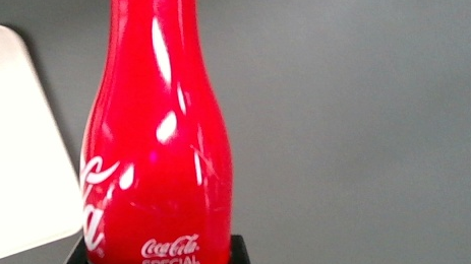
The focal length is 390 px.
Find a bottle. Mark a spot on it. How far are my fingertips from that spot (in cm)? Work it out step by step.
Where the fingertips would meet: pixel (157, 254), depth ≈ 15.5 cm
Bottle: pixel (155, 159), depth ≈ 11.1 cm
Ahead = object depth - fingertip depth = 11.1 - 15.5 = -4.4 cm
Right of the fingertips ≈ 0.2 cm
Down from the fingertips ≈ -4.2 cm
Distance = √(ahead² + right² + down²) = √((-4.4)² + 0.2² + (-4.2)²) = 6.1 cm
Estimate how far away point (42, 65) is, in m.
0.462
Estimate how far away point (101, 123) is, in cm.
11.7
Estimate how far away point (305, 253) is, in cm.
49.7
